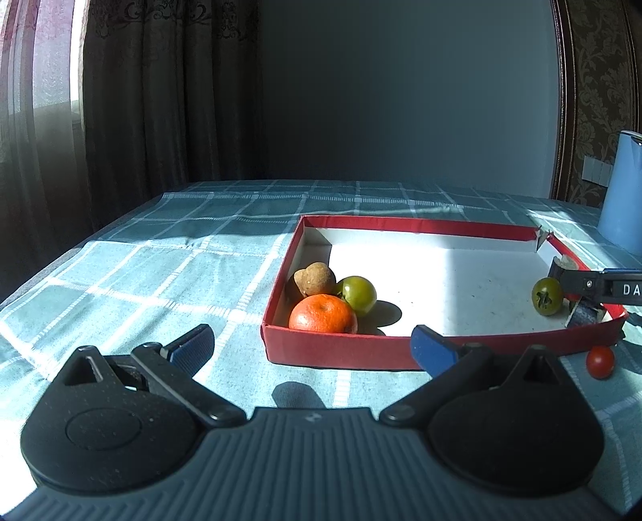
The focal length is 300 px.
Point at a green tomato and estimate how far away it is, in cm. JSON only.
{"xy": [357, 293], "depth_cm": 21.0}
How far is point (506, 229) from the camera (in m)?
0.32
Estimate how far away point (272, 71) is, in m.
1.14
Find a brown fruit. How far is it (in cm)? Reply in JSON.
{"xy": [314, 278], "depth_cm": 20.8}
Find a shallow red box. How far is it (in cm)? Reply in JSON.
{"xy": [340, 349], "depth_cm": 17.2}
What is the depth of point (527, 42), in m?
0.68
